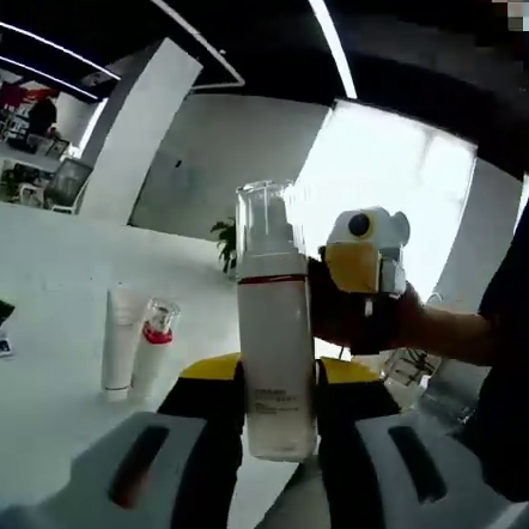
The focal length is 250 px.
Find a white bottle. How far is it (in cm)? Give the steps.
Location: (273, 301)
Endpoints: (240, 323), (309, 318)
Size in pixels = sqrt((309 - 240)^2 + (323 - 318)^2) = 69 px
Actual size: about 2.9 cm
Distance = focal length * actual size / size in pixels = 250 * 2.9 / 69 = 10.5 cm
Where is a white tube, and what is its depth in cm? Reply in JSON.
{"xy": [127, 303], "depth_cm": 24.0}
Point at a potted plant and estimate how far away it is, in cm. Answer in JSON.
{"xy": [225, 226], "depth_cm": 112.6}
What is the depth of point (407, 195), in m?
2.227
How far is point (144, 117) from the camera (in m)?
2.406
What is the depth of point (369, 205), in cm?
239.3
